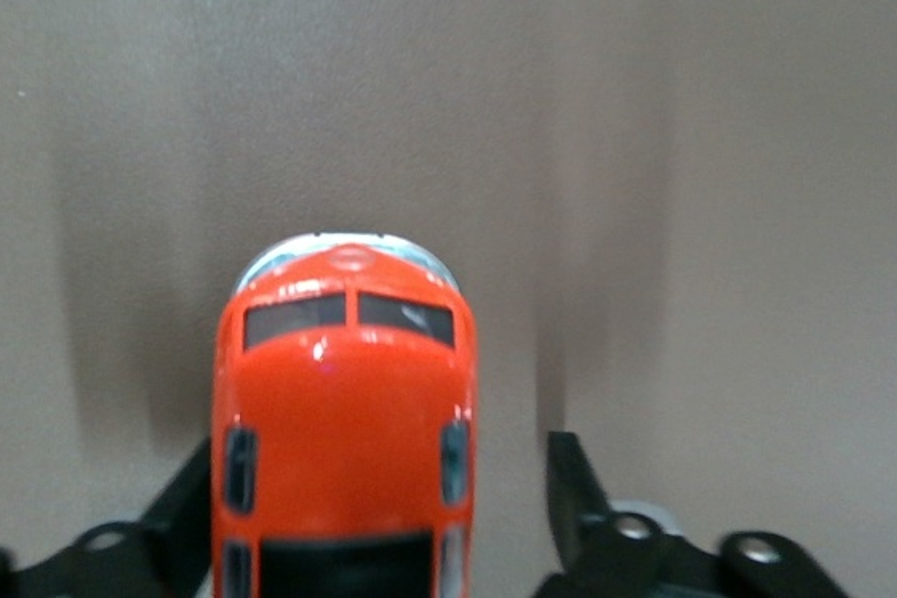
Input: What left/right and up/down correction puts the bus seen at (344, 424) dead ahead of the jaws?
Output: About 4mm to the left and 34mm up.
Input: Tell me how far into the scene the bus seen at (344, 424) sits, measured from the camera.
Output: Around 103mm.
